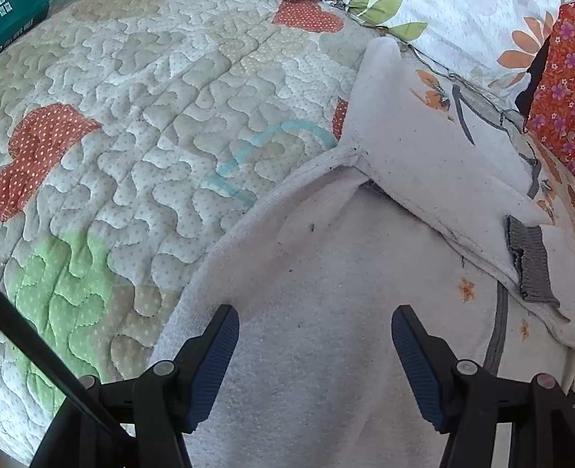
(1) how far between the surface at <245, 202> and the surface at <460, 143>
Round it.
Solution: 22 centimeters
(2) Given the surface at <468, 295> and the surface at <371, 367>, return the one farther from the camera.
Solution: the surface at <468, 295>
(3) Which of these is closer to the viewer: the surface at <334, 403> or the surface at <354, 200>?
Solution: the surface at <334, 403>
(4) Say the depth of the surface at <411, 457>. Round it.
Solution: 12 centimeters
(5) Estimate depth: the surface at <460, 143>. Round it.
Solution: 24 centimeters
